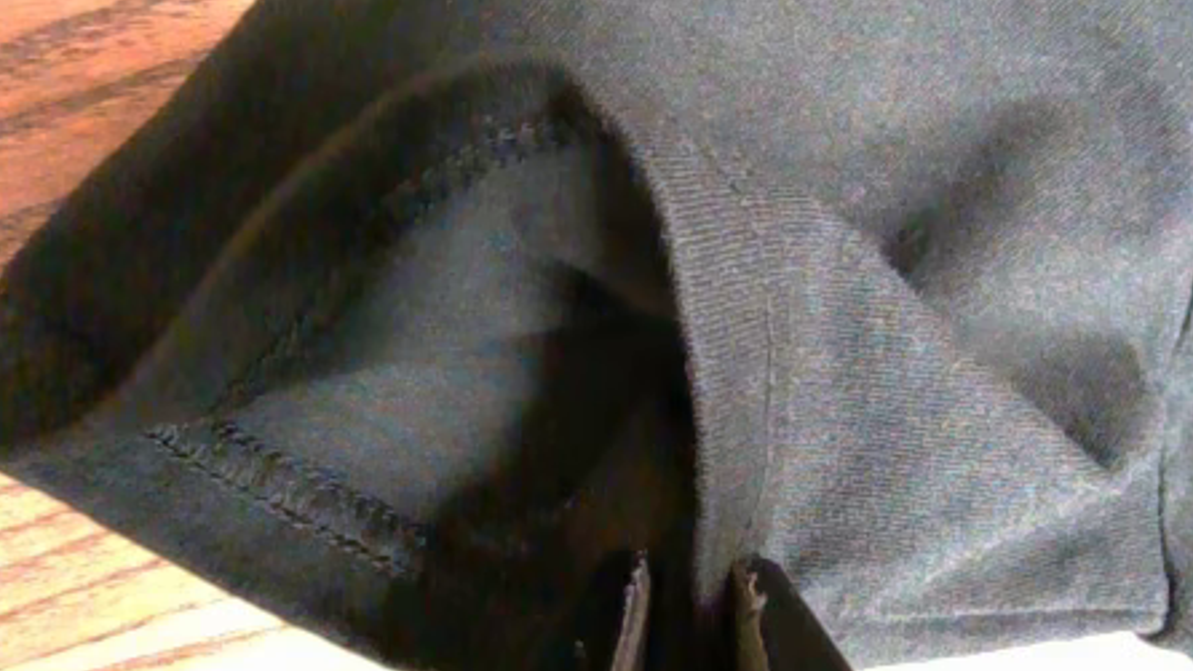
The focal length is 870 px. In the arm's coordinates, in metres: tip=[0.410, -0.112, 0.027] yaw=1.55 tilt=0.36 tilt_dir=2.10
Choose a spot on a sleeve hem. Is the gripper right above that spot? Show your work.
Sleeve hem: at (266, 482)
Where the gripper would land: (638, 492)
Gap right in the picture ≈ -0.047 m
Gap up in the picture ≈ 0.005 m
Picture right, in the arm's axes = (cos(yaw), sin(yaw)) = (cos(1.55), sin(1.55)) = (0.021, 1.000)
Picture up, in the arm's axes = (-sin(yaw), cos(yaw)) = (-1.000, 0.021)
Move = gap right * picture right + gap up * picture up = -0.047 * (0.021, 1.000) + 0.005 * (-1.000, 0.021) = (-0.006, -0.047) m
Target = tip + move = (0.410, -0.112) + (-0.006, -0.047) = (0.404, -0.159) m
Distance to move = sqrt((-0.006)^2 + (-0.047)^2) = 0.047 m
Lined up (within 0.02 m)? 0.047 >= 0.02, so no
